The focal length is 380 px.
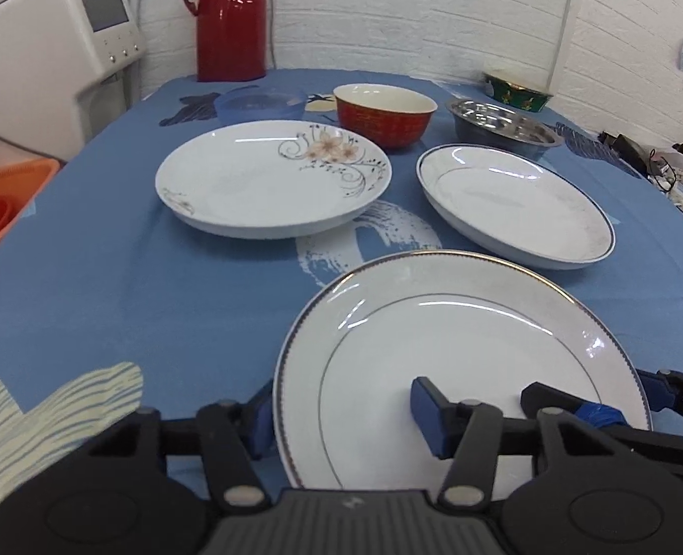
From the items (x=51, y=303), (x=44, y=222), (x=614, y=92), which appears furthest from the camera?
(x=614, y=92)

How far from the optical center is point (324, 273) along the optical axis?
229 millimetres

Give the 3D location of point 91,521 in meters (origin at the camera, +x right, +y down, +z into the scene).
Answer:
(-0.043, 0.040, 0.043)

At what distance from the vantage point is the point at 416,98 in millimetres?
383

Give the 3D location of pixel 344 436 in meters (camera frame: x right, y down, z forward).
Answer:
(0.001, 0.065, 0.144)

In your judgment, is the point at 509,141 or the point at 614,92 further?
the point at 614,92

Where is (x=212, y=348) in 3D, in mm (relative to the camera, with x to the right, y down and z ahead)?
(-66, 36, 181)

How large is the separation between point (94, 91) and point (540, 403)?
78.0 centimetres

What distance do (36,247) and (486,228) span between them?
0.366 meters

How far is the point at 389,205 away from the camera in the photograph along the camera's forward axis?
294mm

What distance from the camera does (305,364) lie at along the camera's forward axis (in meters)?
0.156

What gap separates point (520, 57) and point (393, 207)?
0.742 m

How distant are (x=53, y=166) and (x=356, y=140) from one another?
552mm

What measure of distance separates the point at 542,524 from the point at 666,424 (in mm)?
207

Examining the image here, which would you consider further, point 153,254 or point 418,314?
point 153,254

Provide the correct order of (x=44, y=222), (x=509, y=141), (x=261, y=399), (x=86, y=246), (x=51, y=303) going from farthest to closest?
(x=509, y=141), (x=44, y=222), (x=86, y=246), (x=51, y=303), (x=261, y=399)

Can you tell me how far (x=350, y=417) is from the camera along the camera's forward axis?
0.151 meters

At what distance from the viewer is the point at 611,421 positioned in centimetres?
10.7

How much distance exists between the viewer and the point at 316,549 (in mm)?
45

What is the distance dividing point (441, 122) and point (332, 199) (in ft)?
0.957

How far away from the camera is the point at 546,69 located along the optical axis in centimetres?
72.9

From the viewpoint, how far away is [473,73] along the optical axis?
2.443 ft

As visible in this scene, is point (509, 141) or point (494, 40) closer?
point (509, 141)
